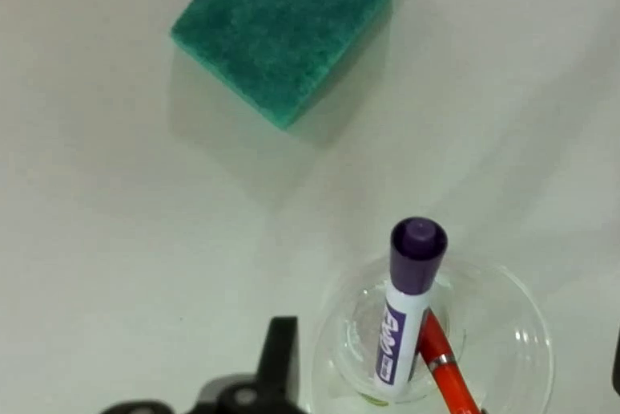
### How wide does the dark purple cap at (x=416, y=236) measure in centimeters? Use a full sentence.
Side to side, the width of the dark purple cap at (x=416, y=236) is about 1.6 centimeters.

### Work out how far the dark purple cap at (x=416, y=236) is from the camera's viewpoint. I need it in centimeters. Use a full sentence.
The dark purple cap at (x=416, y=236) has a depth from the camera of 18.6 centimeters.

